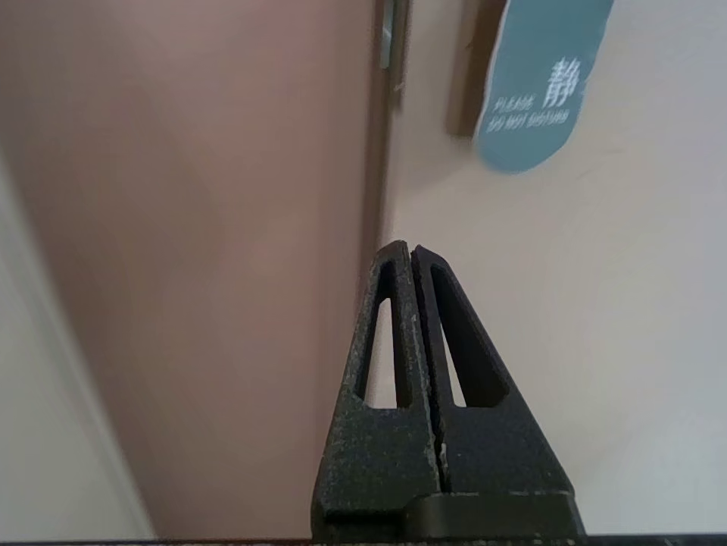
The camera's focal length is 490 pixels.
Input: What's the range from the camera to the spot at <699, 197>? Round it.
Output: About 44 cm
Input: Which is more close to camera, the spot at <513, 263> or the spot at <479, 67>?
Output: The spot at <479, 67>
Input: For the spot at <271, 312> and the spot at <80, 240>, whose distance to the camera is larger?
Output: The spot at <271, 312>
